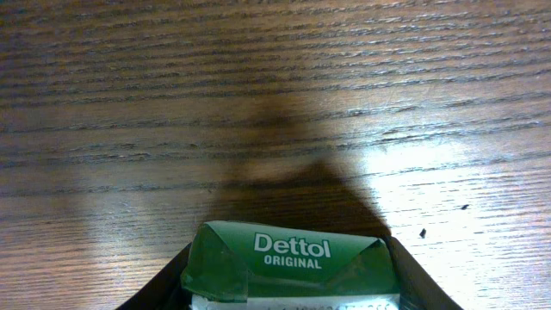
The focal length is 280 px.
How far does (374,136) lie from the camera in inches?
3.17

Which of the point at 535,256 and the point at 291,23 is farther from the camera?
the point at 535,256

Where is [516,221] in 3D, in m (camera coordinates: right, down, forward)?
(0.082, 0.023, 0.093)

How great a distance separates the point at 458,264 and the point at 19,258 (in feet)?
0.519

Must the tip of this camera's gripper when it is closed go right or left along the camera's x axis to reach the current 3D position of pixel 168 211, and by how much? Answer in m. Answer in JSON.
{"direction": "left", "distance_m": 0.034}

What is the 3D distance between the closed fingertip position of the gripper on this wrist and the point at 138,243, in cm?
4.7

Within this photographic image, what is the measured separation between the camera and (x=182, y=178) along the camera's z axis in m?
0.086

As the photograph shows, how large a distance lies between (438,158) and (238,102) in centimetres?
6.1

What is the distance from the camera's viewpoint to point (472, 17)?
0.068m

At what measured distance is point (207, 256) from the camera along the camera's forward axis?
0.072 m

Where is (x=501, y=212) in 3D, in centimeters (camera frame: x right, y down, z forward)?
(7.5, 1.9, 9.1)

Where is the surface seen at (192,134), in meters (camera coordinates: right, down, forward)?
(-0.023, -0.006, 0.081)

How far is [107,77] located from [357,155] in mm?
73

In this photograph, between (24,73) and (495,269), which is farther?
(495,269)

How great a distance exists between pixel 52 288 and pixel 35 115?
0.229 ft

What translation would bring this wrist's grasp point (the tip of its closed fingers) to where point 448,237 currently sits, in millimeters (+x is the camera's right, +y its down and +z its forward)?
(61, -6, 1)

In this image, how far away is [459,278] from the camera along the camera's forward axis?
103 millimetres

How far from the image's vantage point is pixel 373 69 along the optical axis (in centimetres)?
7.3

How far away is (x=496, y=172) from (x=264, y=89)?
7.5cm

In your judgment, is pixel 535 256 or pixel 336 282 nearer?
pixel 336 282

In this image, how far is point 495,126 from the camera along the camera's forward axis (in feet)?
0.260

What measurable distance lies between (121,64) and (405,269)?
0.091 m

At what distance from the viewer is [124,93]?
2.98 inches

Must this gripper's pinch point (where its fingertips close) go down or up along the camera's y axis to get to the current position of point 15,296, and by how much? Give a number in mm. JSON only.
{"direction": "down", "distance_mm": 20}

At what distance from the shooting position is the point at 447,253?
0.323 ft
